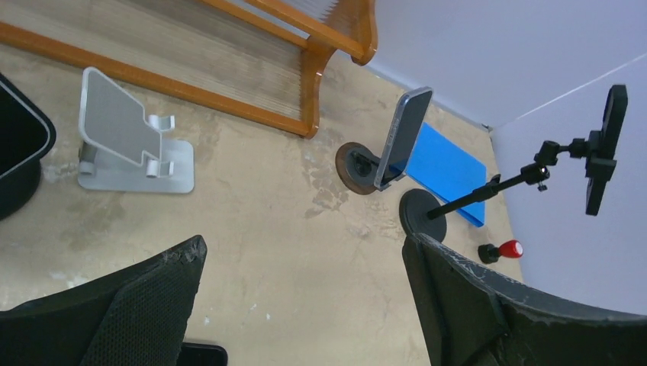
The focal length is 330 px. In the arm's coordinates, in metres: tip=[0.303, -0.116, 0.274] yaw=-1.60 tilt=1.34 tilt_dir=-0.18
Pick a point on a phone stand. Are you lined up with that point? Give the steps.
Phone stand: pixel (133, 152)
Where the gripper would land, going straight down: (181, 301)
Offset right in the picture ≈ -0.080 m
Offset up in the picture ≈ 0.111 m
Picture right, in the arm's axes = (cos(yaw), sin(yaw)) = (cos(-1.60), sin(-1.60)) = (-0.029, -1.000)
Picture up, in the arm's axes = (-sin(yaw), cos(yaw)) = (1.000, -0.029)
Move = offset right × picture right + offset up × picture up = -0.080 × (-0.029, -1.000) + 0.111 × (1.000, -0.029) = (0.113, 0.077) m
New position = tip + move = (0.303, -0.116) + (0.113, 0.077) = (0.416, -0.039) m
Length of the move = √(0.113² + 0.077²) = 0.137 m
Lined up (within 0.02 m)? 0.137 ≥ 0.02, so no
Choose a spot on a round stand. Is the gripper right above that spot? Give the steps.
Round stand: pixel (355, 169)
Where the gripper would land, going straight down: (181, 301)
Offset right in the picture ≈ 0.225 m
Offset up in the picture ≈ 0.222 m
Picture right, in the arm's axes = (cos(yaw), sin(yaw)) = (cos(-1.60), sin(-1.60)) = (-0.029, -1.000)
Picture up, in the arm's axes = (-sin(yaw), cos(yaw)) = (1.000, -0.029)
Move = offset right × picture right + offset up × picture up = 0.225 × (-0.029, -1.000) + 0.222 × (1.000, -0.029) = (0.215, -0.231) m
New position = tip + move = (0.303, -0.116) + (0.215, -0.231) = (0.518, -0.347) m
Length of the move = √(0.215² + (-0.231)²) = 0.316 m
Lined up (within 0.02 m)? 0.316 ≥ 0.02, so no
